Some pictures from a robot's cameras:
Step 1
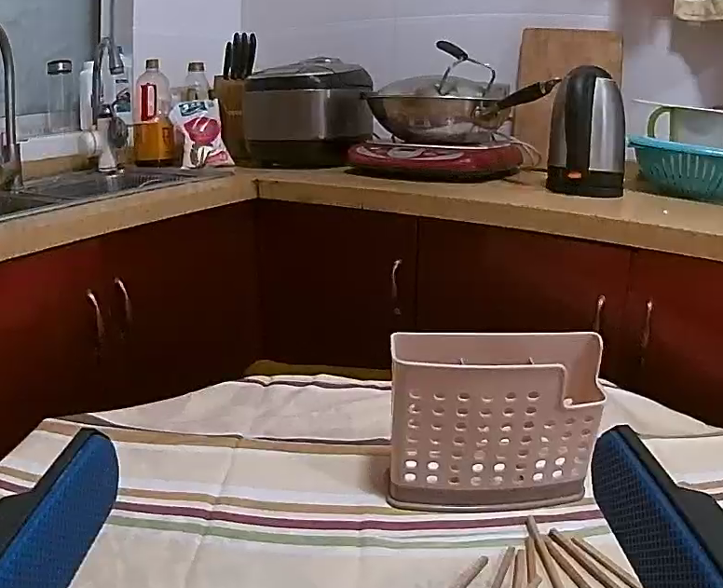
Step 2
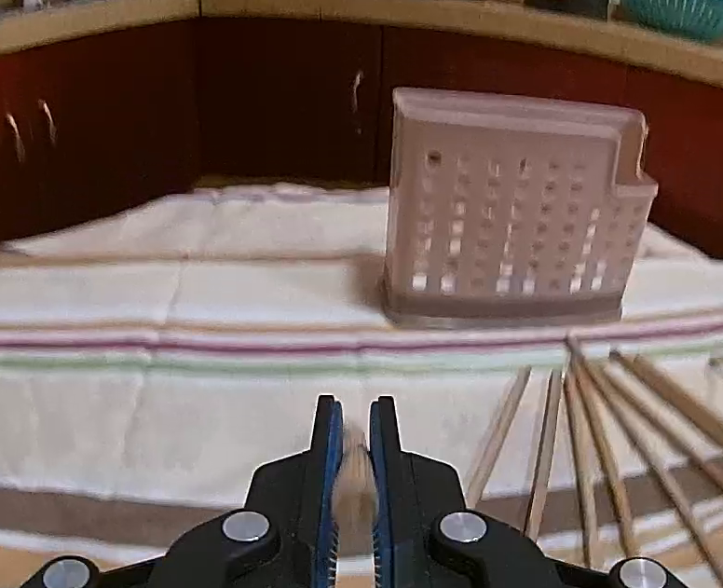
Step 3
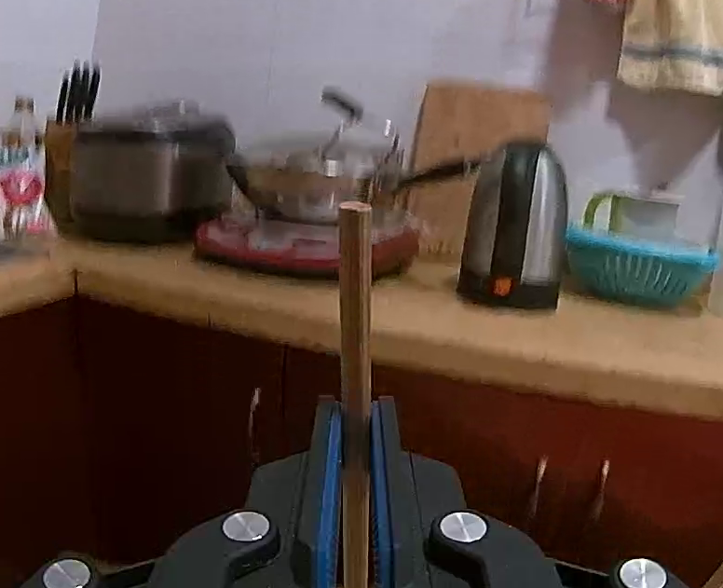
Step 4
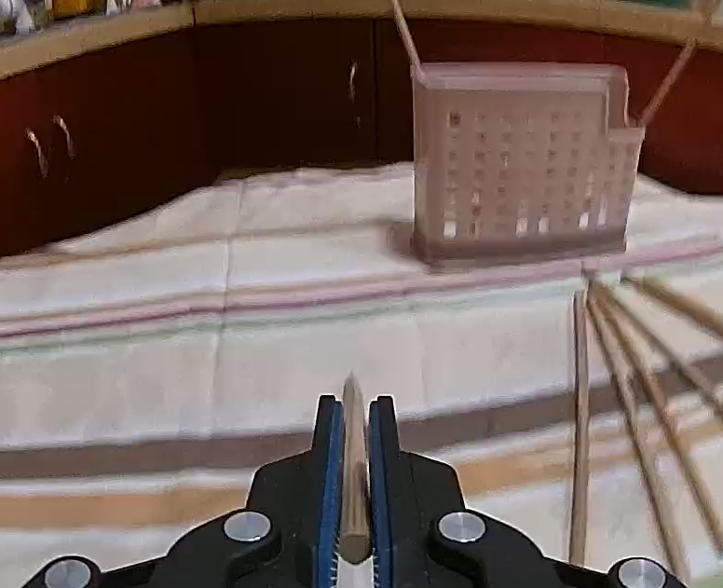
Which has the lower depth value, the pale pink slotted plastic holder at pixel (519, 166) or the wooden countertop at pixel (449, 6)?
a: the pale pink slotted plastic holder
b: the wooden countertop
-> a: the pale pink slotted plastic holder
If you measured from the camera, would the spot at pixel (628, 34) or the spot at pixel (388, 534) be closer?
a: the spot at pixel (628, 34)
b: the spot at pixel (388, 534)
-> b: the spot at pixel (388, 534)
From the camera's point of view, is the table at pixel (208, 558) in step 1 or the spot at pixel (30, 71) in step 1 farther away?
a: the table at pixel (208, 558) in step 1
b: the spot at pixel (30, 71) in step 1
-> b: the spot at pixel (30, 71) in step 1
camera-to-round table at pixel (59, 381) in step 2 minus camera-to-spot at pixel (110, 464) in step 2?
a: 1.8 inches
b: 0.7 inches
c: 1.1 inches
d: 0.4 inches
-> a: 1.8 inches
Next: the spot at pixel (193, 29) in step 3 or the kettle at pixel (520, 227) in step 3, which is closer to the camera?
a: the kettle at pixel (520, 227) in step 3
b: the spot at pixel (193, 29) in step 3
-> a: the kettle at pixel (520, 227) in step 3
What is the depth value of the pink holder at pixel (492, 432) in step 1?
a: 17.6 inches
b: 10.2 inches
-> a: 17.6 inches
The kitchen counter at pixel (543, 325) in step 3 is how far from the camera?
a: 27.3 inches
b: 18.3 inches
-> a: 27.3 inches
